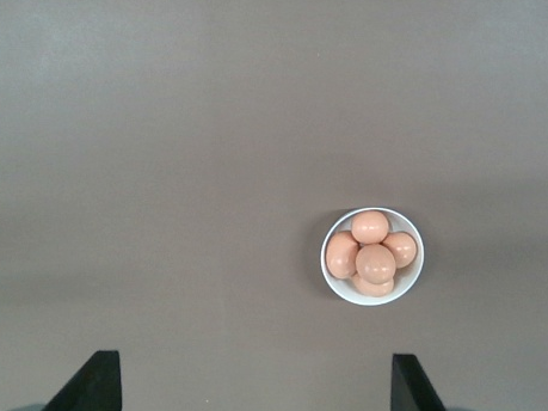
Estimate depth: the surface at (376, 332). The z-distance from the camera to the surface at (376, 332) is 59.8 cm.
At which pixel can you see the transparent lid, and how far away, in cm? The camera can't see the transparent lid from here.
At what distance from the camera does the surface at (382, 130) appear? The depth at the surface at (382, 130) is 53.6 cm.
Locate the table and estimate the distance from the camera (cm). (254, 379), 61.8 cm
